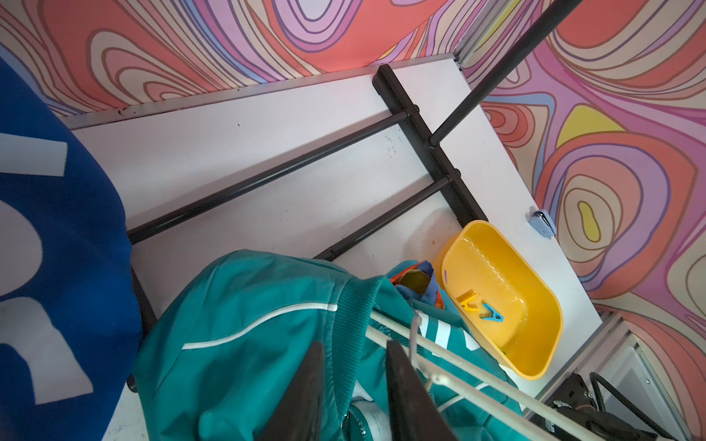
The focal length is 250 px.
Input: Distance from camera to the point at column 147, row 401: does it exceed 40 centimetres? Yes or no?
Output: No
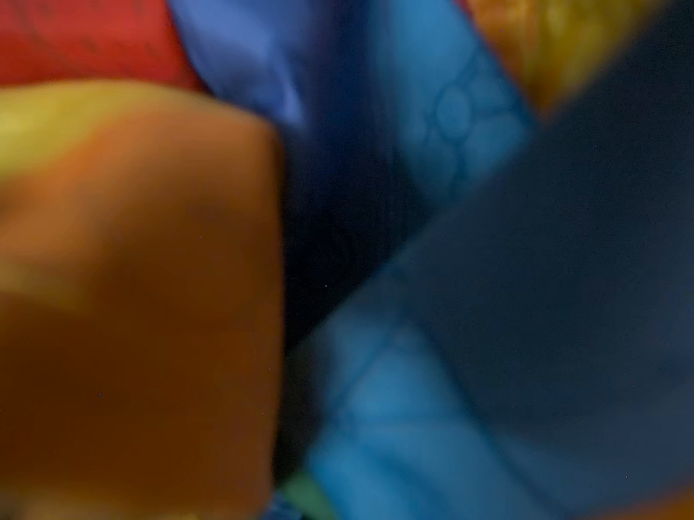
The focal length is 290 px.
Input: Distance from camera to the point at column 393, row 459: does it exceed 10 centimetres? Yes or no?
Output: No
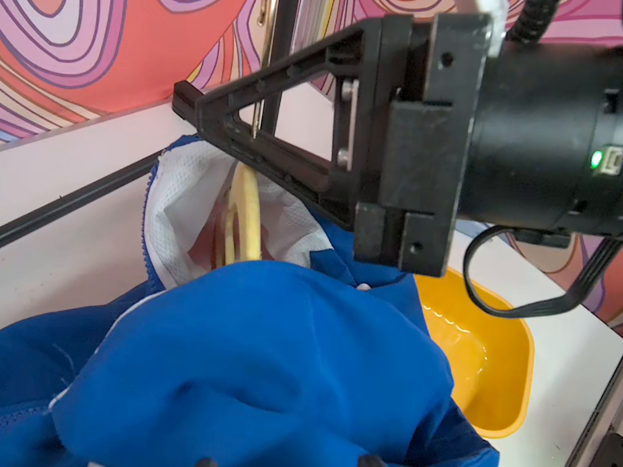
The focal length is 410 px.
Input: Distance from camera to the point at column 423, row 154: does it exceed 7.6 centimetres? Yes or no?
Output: Yes
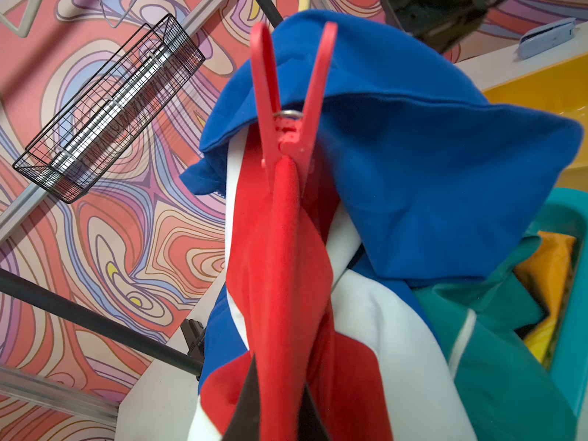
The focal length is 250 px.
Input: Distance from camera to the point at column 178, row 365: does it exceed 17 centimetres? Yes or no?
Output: Yes
